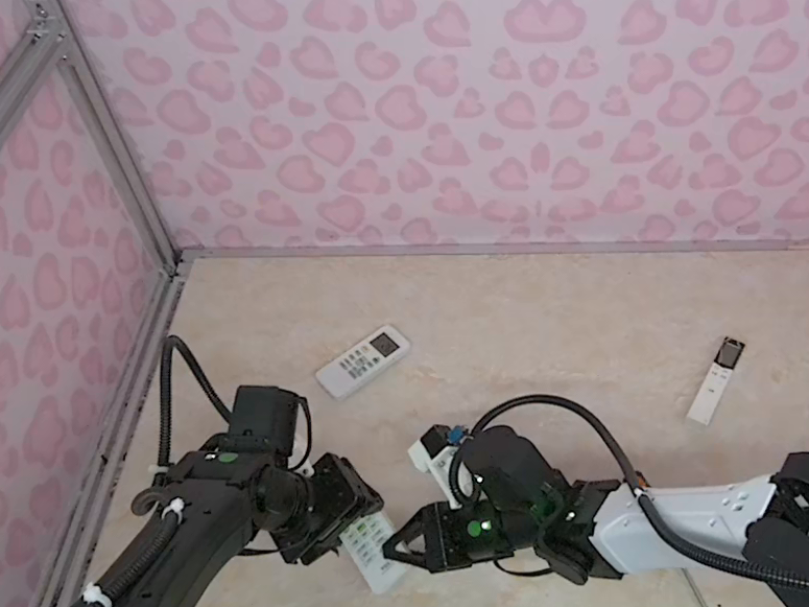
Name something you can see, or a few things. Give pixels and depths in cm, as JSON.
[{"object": "slim white remote with display", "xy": [719, 372], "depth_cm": 105.9}]
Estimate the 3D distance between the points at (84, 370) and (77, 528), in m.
0.206
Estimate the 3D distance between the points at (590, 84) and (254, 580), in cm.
75.0
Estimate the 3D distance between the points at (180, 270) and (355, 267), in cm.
27.7
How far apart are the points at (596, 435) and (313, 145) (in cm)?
61.6
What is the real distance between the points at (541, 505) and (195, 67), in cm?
72.3
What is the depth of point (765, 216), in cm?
123.1
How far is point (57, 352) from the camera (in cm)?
99.0
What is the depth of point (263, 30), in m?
0.982
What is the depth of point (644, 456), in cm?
98.4
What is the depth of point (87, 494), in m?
1.014
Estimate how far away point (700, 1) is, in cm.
96.7
